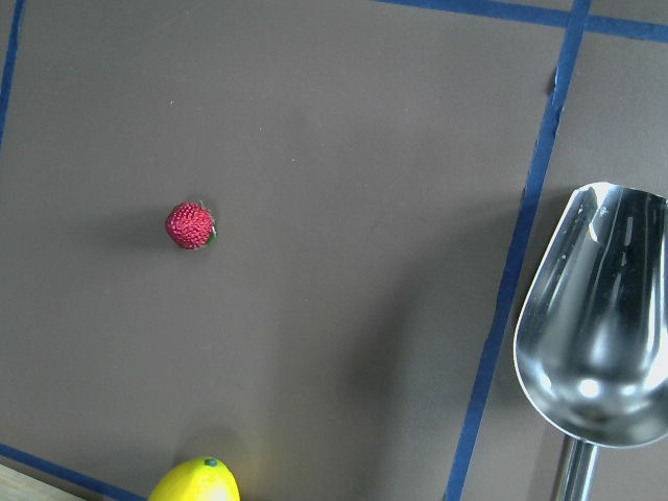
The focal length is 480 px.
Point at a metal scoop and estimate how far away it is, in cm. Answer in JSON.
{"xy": [592, 331], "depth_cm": 27.5}
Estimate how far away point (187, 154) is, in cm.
34.6
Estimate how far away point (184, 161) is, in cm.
34.7
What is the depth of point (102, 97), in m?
0.358
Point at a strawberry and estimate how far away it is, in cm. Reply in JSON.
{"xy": [189, 224], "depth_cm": 32.4}
